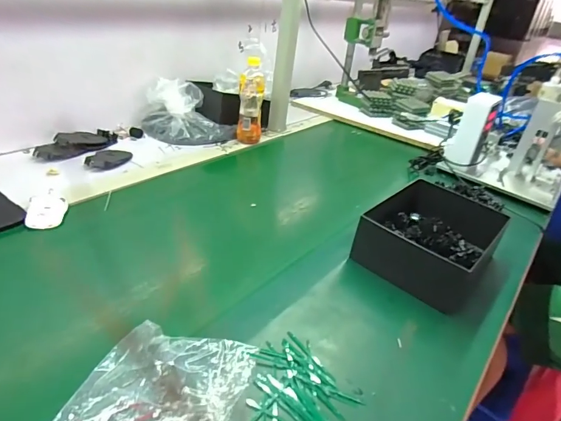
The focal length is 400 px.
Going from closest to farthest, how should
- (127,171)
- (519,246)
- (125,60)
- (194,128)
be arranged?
(519,246) → (127,171) → (194,128) → (125,60)

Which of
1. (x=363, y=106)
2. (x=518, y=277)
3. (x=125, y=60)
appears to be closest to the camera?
(x=518, y=277)

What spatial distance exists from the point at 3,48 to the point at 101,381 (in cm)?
105.2

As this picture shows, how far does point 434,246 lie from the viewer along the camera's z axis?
68.4 centimetres

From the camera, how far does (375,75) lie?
59.15 inches

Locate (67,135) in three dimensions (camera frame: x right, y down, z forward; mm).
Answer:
(-510, -180, 961)

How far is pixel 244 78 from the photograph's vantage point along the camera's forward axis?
1.034 metres

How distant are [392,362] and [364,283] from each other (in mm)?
146

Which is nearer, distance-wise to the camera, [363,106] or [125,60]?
[125,60]

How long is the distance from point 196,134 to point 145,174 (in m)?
0.236

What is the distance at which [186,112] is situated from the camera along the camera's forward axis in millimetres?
1090

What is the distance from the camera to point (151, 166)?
0.916 meters

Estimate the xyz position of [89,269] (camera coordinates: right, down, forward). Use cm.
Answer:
(-36.9, 11.3, 77.4)

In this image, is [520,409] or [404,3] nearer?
[520,409]

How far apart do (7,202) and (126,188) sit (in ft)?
0.668

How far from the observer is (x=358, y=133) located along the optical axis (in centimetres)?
134.1

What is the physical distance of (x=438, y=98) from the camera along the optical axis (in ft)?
4.771

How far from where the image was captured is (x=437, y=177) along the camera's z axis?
1.037 m

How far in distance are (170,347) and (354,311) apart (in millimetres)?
262

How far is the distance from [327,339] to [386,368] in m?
0.081

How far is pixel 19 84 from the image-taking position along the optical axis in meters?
1.141

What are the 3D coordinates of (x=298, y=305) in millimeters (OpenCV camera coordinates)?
(26, 137, 581)
